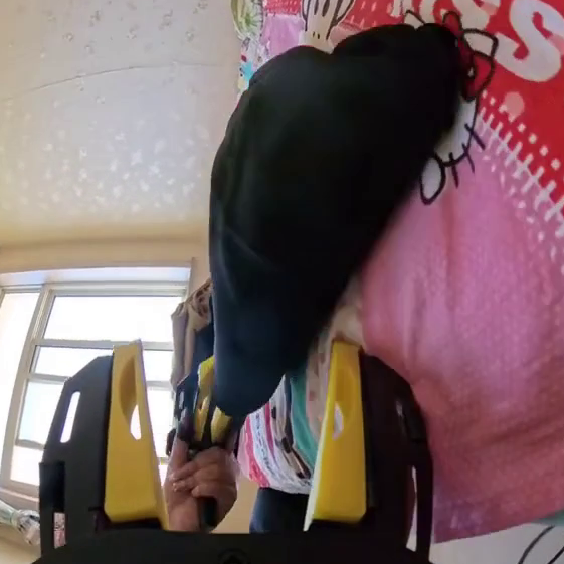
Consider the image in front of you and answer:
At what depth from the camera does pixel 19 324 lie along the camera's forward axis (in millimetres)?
1767

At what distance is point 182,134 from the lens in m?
1.54

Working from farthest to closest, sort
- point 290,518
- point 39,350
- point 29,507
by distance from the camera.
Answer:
point 39,350 > point 29,507 > point 290,518

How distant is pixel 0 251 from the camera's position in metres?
1.82

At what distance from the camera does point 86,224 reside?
6.434ft

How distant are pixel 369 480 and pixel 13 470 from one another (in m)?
2.50

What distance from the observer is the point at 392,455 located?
0.218 ft

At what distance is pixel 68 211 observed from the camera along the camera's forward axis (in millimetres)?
1810

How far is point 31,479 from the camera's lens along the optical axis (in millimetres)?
1097

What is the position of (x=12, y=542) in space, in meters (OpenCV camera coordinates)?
(-1.577, 1.465, 0.639)

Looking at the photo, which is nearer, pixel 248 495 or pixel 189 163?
pixel 248 495

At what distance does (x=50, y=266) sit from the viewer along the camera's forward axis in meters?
1.86

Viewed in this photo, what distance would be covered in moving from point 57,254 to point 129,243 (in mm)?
663

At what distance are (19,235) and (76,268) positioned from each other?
74.3 centimetres

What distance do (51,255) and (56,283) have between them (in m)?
0.26

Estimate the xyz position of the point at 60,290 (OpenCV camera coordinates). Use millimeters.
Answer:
(-1918, -24, 1997)

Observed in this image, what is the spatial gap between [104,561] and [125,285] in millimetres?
2440

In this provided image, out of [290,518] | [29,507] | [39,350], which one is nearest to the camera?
[290,518]

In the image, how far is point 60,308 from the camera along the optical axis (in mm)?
1942

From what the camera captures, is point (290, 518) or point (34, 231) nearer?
point (290, 518)

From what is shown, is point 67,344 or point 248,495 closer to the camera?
point 248,495

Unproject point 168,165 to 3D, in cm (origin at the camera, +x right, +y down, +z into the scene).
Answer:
(-70.0, -78.9, 169.9)

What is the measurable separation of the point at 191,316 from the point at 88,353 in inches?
66.31
